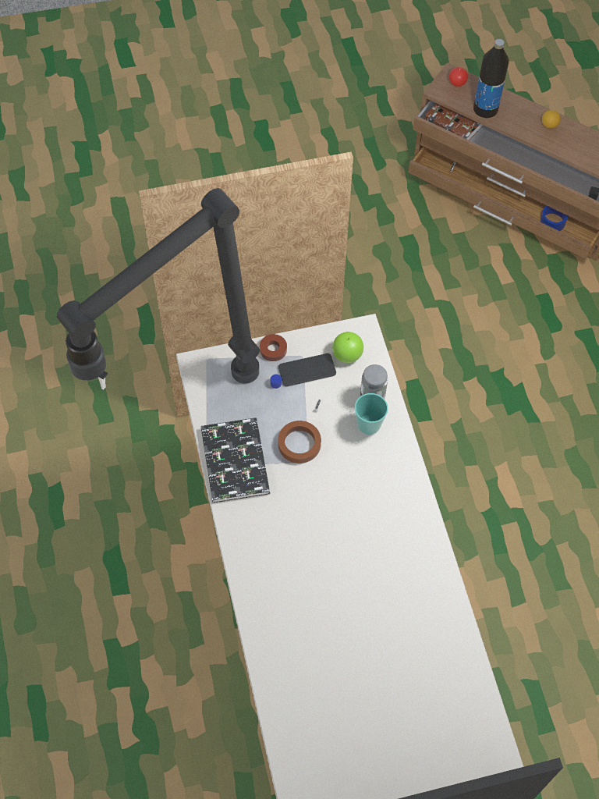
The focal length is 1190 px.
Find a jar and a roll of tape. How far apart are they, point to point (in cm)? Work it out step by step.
Jar: pixel (374, 381), depth ≈ 294.3 cm
Roll of tape: pixel (274, 341), depth ≈ 310.9 cm
Difference in the image plane ≈ 27.1 cm
Depth difference = 310.9 - 294.3 = 16.6 cm
Total distance = sqrt(difference in the image plane^2 + depth difference^2) = sqrt(27.1^2 + 16.6^2) = 31.8 cm
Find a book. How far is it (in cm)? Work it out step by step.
Location: (235, 459)
Edges: (207, 464), (263, 455)
Apparent size = sqrt((263 - 207)^2 + (464 - 455)^2) = 57 px
Physical size ≈ 14.0 cm
Depth = focal length * physical size / apparent size = 1190 * 14.0 / 57 = 292.3 cm
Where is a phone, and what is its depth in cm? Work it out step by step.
Location: (306, 369)
Edges: (281, 375), (333, 364)
Apparent size = sqrt((333 - 281)^2 + (375 - 364)^2) = 53 px
Physical size ≈ 14.0 cm
Depth = focal length * physical size / apparent size = 1190 * 14.0 / 53 = 314.3 cm
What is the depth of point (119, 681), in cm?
361.6
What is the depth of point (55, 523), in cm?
386.5
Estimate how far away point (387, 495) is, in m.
2.916
